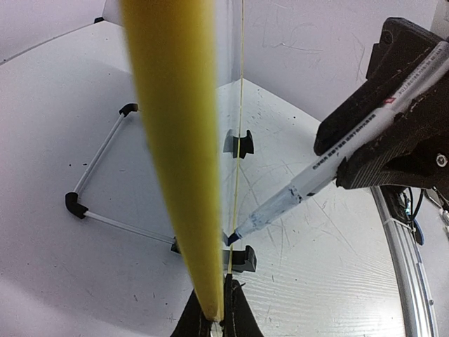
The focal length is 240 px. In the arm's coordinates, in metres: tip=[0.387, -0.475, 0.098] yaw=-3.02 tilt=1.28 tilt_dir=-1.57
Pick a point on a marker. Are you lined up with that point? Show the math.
Marker: at (320, 173)
Spot straight below the gripper: (170, 316)
Gap right in the picture ≈ 0.015 m
Gap up in the picture ≈ 0.022 m
Picture right, in the arm's axes = (cos(yaw), sin(yaw)) = (cos(-3.02), sin(-3.02)) = (-0.993, -0.121)
Picture up, in the arm's axes = (-sin(yaw), cos(yaw)) = (0.121, -0.993)
Move = gap right * picture right + gap up * picture up = 0.015 * (-0.993, -0.121) + 0.022 * (0.121, -0.993) = (-0.012, -0.024) m
Target = tip + move = (0.387, -0.475) + (-0.012, -0.024) = (0.375, -0.499) m
Distance to move = sqrt((-0.012)^2 + (-0.024)^2) = 0.027 m
Lined up (within 0.02 m)? 0.027 >= 0.02, so no
